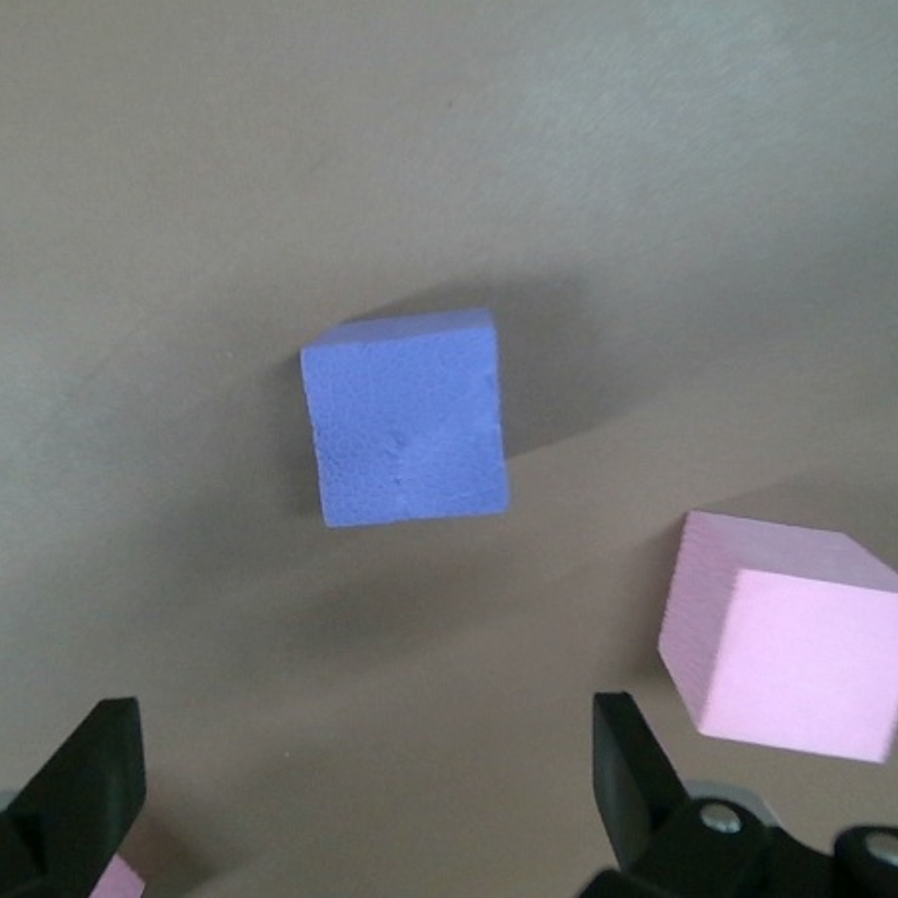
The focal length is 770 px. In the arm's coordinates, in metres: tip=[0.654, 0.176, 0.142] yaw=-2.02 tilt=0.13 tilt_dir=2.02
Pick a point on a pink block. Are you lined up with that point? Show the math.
Pink block: at (792, 631)
Where the gripper would land: (419, 498)
Error right in the image ≈ 0.124 m
Error up in the image ≈ -0.025 m
Image right, in the arm's axes = (cos(yaw), sin(yaw)) = (cos(-2.02), sin(-2.02)) = (-0.434, -0.901)
Image up, in the arm's axes = (-sin(yaw), cos(yaw)) = (0.901, -0.434)
Move = error right * image right + error up * image up = 0.124 * (-0.434, -0.901) + (-0.025) * (0.901, -0.434) = (-0.076, -0.101) m
Target = tip + move = (0.654, 0.176) + (-0.076, -0.101) = (0.578, 0.075) m
Length of the move = sqrt((-0.076)^2 + (-0.101)^2) = 0.126 m
Lined up (within 0.02 m)? 0.126 >= 0.02, so no
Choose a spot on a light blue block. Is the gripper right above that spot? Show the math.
Light blue block: at (400, 388)
Where the gripper would land: (419, 498)
Error right in the image ≈ 0.000 m
Error up in the image ≈ 0.055 m
Image right, in the arm's axes = (cos(yaw), sin(yaw)) = (cos(-2.02), sin(-2.02)) = (-0.434, -0.901)
Image up, in the arm's axes = (-sin(yaw), cos(yaw)) = (0.901, -0.434)
Move = error right * image right + error up * image up = 0.000 * (-0.434, -0.901) + 0.055 * (0.901, -0.434) = (0.050, -0.024) m
Target = tip + move = (0.654, 0.176) + (0.050, -0.024) = (0.704, 0.152) m
Length of the move = sqrt(0.050^2 + (-0.024)^2) = 0.055 m
Lined up (within 0.02 m)? 0.055 >= 0.02, so no
